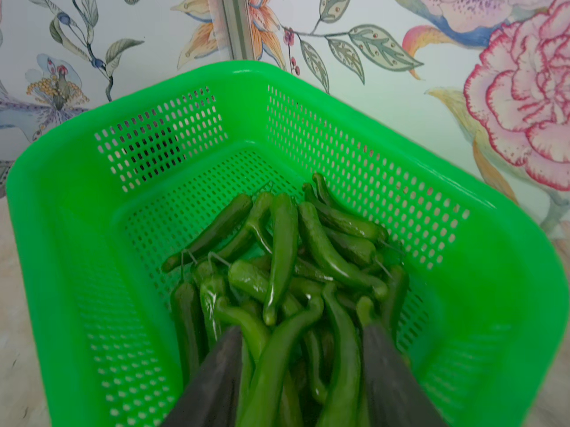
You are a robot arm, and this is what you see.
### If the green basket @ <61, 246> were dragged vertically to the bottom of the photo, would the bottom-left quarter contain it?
yes

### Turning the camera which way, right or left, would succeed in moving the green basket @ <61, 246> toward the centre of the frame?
left

